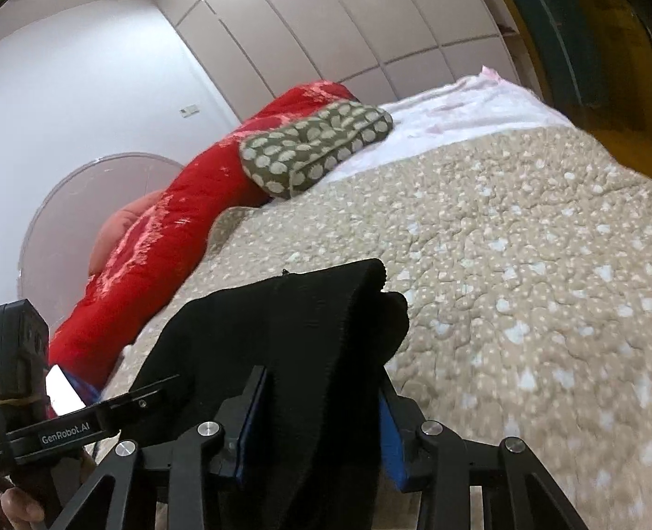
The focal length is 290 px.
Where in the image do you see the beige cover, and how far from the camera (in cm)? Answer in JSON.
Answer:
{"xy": [520, 273], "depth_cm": 18.9}

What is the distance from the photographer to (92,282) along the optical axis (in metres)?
1.058

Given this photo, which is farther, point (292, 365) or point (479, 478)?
point (292, 365)

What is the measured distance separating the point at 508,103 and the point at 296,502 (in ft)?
2.810

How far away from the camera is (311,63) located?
1.710 metres

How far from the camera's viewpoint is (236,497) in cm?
7.9

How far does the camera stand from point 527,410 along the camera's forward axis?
0.114 meters

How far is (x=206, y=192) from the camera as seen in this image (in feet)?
2.141

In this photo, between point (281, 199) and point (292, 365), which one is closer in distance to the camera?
point (292, 365)

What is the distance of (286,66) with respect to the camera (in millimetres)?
1777

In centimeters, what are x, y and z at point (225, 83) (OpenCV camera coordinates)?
(-82.7, -158.8, 200.5)

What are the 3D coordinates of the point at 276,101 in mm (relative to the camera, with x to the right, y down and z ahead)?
(-200, -711, 1084)

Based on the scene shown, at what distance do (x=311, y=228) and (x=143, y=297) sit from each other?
0.385m

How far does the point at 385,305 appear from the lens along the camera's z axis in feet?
0.384

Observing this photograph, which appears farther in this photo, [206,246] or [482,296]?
[206,246]

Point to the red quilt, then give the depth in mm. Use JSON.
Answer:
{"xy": [162, 230], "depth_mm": 600}

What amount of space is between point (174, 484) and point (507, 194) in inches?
13.83

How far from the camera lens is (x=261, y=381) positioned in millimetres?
104
